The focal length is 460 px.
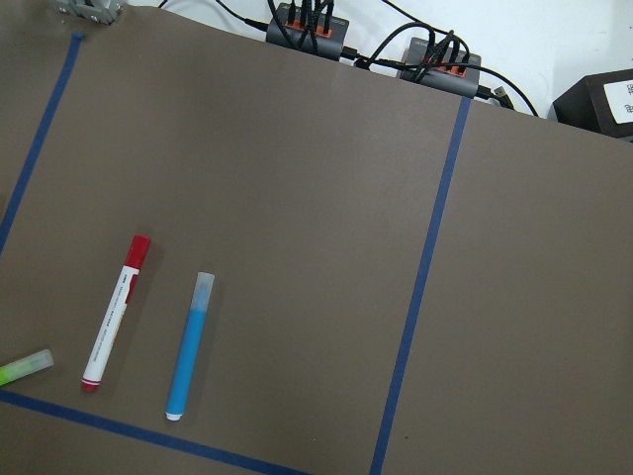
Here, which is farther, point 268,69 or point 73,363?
point 268,69

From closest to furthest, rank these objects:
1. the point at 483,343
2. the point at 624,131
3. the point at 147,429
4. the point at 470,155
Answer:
the point at 147,429, the point at 483,343, the point at 470,155, the point at 624,131

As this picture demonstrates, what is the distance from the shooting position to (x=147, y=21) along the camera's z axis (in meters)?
0.474

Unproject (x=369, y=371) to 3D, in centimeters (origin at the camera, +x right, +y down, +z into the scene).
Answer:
(4.9, 12.8, 43.1)

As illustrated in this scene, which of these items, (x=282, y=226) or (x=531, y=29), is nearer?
(x=282, y=226)

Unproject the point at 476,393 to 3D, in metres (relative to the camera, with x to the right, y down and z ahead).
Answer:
(0.151, 0.149, 0.433)

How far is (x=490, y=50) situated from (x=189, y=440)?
22.96 inches

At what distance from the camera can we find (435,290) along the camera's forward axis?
1.466 feet

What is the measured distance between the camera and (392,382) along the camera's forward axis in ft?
1.411

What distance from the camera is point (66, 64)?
46.2 centimetres

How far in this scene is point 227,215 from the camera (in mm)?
447

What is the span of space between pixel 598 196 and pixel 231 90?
39.5 cm

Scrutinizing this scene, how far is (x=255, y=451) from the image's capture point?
413 mm

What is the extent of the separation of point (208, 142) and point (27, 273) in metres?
0.210

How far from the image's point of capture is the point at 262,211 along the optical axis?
0.450 meters

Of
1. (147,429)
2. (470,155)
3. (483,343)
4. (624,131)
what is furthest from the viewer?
(624,131)

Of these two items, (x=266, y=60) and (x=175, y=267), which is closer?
(x=175, y=267)

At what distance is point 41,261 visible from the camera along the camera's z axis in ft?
1.414

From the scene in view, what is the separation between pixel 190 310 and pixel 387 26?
17.32 inches

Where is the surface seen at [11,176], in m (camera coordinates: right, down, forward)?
(-0.297, -0.058, 0.442)

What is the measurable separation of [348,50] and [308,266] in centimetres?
29.0

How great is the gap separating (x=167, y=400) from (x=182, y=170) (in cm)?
21.7

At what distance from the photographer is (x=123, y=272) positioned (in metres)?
0.422
